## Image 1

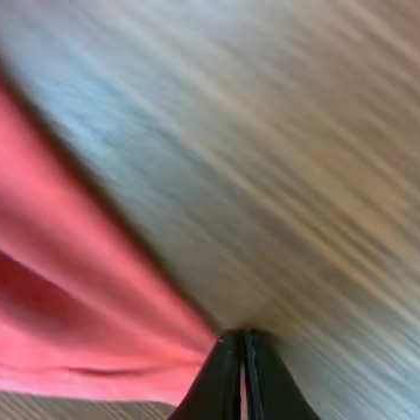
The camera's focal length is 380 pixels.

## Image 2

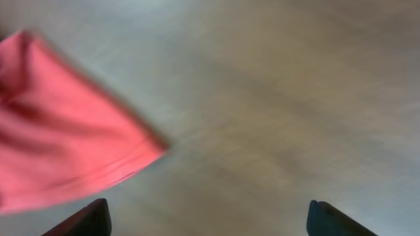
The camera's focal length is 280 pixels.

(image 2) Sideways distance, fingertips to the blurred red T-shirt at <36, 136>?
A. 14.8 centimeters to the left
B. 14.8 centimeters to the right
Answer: A
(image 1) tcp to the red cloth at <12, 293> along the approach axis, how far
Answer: 1.8 centimeters
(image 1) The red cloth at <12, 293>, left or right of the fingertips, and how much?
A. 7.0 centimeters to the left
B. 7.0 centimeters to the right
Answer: A
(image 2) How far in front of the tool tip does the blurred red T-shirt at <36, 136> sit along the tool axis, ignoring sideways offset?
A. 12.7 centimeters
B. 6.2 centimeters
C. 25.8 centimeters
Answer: A
